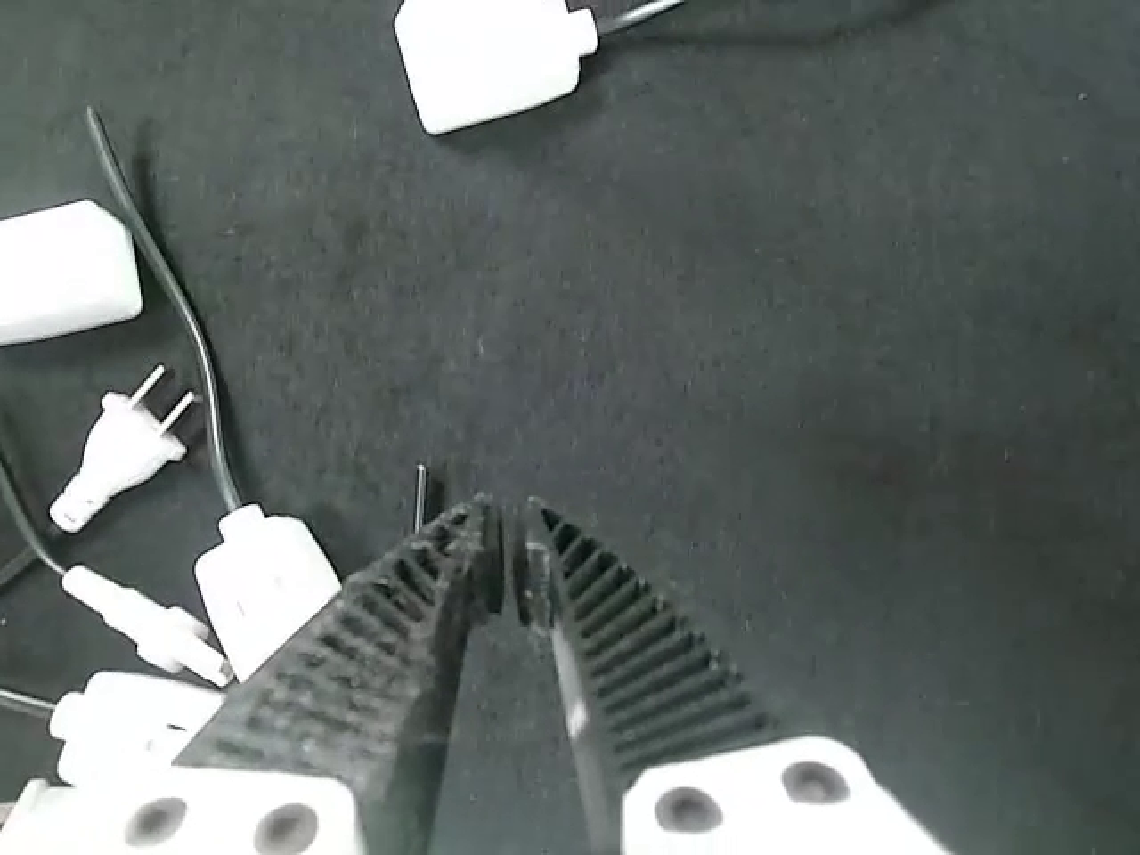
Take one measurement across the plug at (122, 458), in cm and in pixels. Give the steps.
Real span ≈ 2.2 cm
Edge pixels: (96, 420), (141, 484)
Span in the image = √((141 − 96)² + (484 − 420)²) = 78 px
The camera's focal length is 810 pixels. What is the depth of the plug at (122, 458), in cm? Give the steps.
Distance from the camera = focal length × real span ÷ span in the image = 810 × 2.2 ÷ 78 = 22.8 cm
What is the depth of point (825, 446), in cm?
22.8
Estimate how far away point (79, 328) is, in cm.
24.2
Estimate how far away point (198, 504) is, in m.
0.234
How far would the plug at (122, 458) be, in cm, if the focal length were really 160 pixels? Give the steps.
Distance from the camera = focal length × real span ÷ span in the image = 160 × 2.2 ÷ 78 = 4.5 cm
